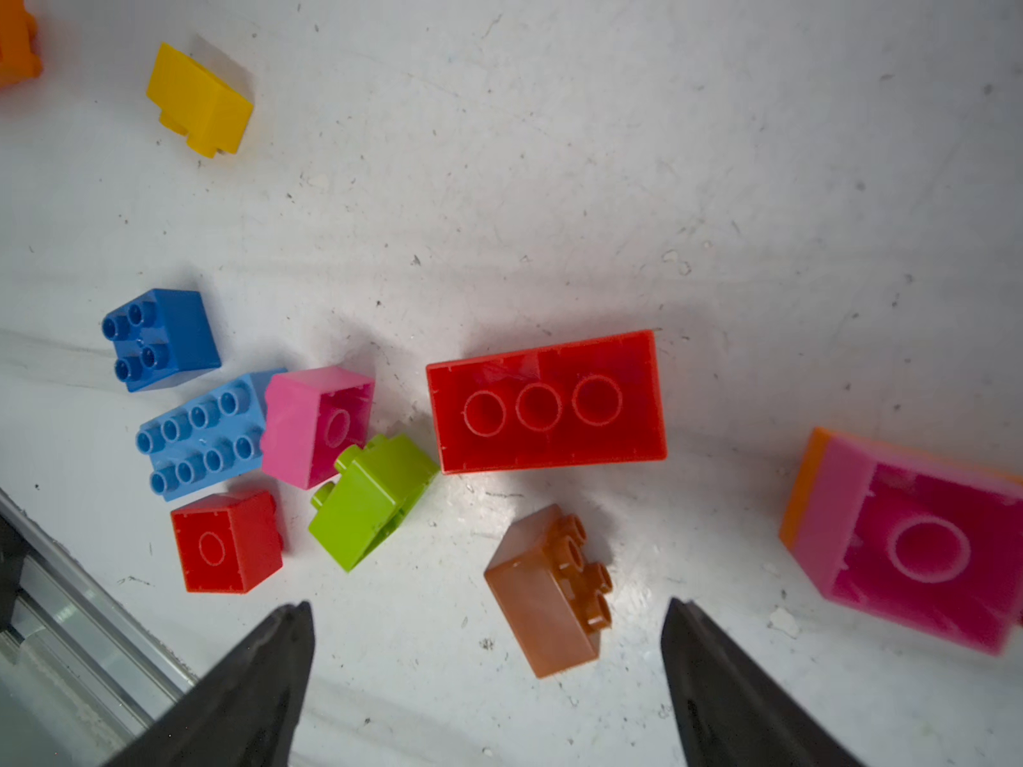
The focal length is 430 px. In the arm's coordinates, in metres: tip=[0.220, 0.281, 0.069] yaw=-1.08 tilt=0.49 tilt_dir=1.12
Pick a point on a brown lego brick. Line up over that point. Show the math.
Brown lego brick: pixel (552, 589)
Going straight down, the gripper lands at: (515, 576)
Error right in the image ≈ 0.010 m
Error up in the image ≈ -0.002 m
Image right, in the arm's axes = (cos(yaw), sin(yaw)) = (cos(-1.08), sin(-1.08)) = (0.471, -0.882)
Image up, in the arm's axes = (-sin(yaw), cos(yaw)) = (0.882, 0.471)
Move = error right * image right + error up * image up = 0.010 * (0.471, -0.882) + (-0.002) * (0.882, 0.471) = (0.003, -0.010) m
Goal = tip + move = (0.220, 0.281) + (0.003, -0.010) = (0.223, 0.271) m
Length of the move = sqrt(0.003^2 + (-0.010)^2) = 0.010 m
Lined up already (within 0.02 m)? 0.010 < 0.02, so yes
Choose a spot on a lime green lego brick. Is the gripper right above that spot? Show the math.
Lime green lego brick: pixel (364, 507)
Going straight down, the gripper lands at: (515, 576)
Error right in the image ≈ -0.046 m
Error up in the image ≈ 0.013 m
Image right, in the arm's axes = (cos(yaw), sin(yaw)) = (cos(-1.08), sin(-1.08)) = (0.471, -0.882)
Image up, in the arm's axes = (-sin(yaw), cos(yaw)) = (0.882, 0.471)
Move = error right * image right + error up * image up = -0.046 * (0.471, -0.882) + 0.013 * (0.882, 0.471) = (-0.010, 0.047) m
Goal = tip + move = (0.220, 0.281) + (-0.010, 0.047) = (0.210, 0.328) m
Length of the move = sqrt((-0.010)^2 + 0.047^2) = 0.048 m
Lined up (within 0.02 m)? 0.048 >= 0.02, so no
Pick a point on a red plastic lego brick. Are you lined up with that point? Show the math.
Red plastic lego brick: pixel (556, 406)
Going straight down, the gripper lands at: (515, 576)
Error right in the image ≈ 0.009 m
Error up in the image ≈ 0.043 m
Image right, in the arm's axes = (cos(yaw), sin(yaw)) = (cos(-1.08), sin(-1.08)) = (0.471, -0.882)
Image up, in the arm's axes = (-sin(yaw), cos(yaw)) = (0.882, 0.471)
Move = error right * image right + error up * image up = 0.009 * (0.471, -0.882) + 0.043 * (0.882, 0.471) = (0.042, 0.012) m
Goal = tip + move = (0.220, 0.281) + (0.042, 0.012) = (0.262, 0.293) m
Length of the move = sqrt(0.042^2 + 0.012^2) = 0.044 m
Lined up (within 0.02 m)? 0.044 >= 0.02, so no
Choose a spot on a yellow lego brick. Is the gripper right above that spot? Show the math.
Yellow lego brick: pixel (206, 113)
Going straight down, the gripper lands at: (515, 576)
Error right in the image ≈ -0.115 m
Error up in the image ≈ 0.135 m
Image right, in the arm's axes = (cos(yaw), sin(yaw)) = (cos(-1.08), sin(-1.08)) = (0.471, -0.882)
Image up, in the arm's axes = (-sin(yaw), cos(yaw)) = (0.882, 0.471)
Move = error right * image right + error up * image up = -0.115 * (0.471, -0.882) + 0.135 * (0.882, 0.471) = (0.065, 0.165) m
Goal = tip + move = (0.220, 0.281) + (0.065, 0.165) = (0.285, 0.446) m
Length of the move = sqrt(0.065^2 + 0.165^2) = 0.177 m
Lined up (within 0.02 m)? 0.177 >= 0.02, so no
